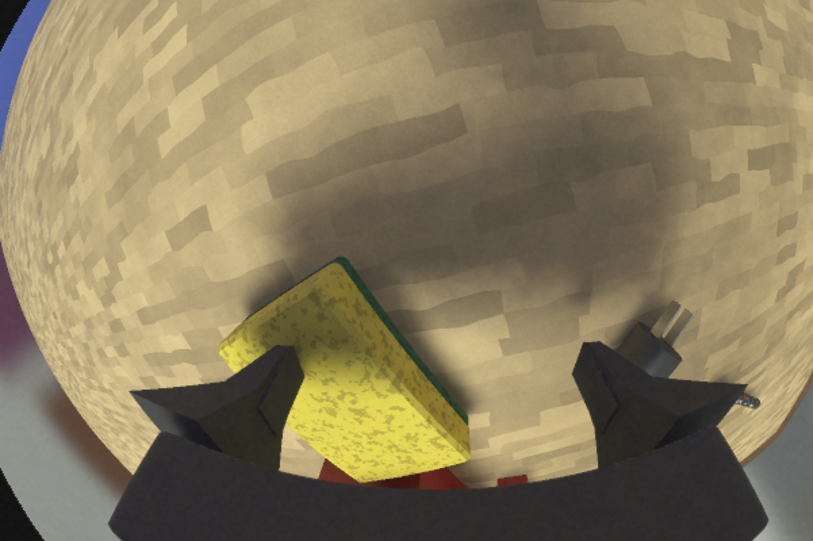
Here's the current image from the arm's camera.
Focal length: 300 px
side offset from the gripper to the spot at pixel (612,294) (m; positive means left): -0.075
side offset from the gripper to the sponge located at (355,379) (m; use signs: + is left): 0.029
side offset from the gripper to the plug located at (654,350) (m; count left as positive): -0.089
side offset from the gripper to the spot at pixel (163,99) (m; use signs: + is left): 0.132
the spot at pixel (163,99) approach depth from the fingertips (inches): 1.5
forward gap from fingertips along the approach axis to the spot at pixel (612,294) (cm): 2.6
